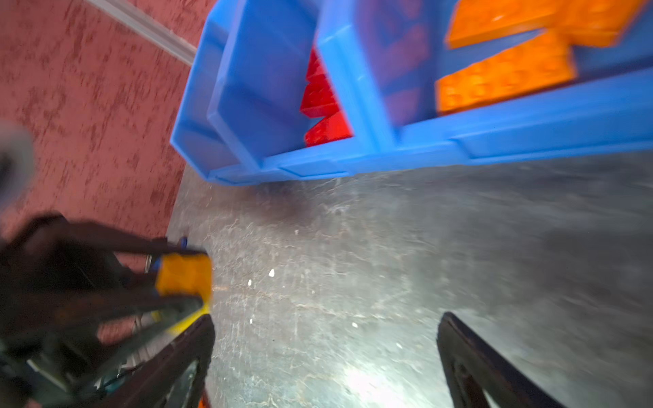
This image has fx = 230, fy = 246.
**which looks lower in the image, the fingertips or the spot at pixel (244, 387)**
the spot at pixel (244, 387)

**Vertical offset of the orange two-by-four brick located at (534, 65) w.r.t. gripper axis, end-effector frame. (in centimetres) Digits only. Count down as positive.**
-9.2

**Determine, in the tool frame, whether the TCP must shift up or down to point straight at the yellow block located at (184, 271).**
down

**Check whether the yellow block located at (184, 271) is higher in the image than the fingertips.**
yes

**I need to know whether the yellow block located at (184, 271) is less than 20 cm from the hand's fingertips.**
yes

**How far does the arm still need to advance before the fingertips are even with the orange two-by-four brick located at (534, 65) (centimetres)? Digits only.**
8.3

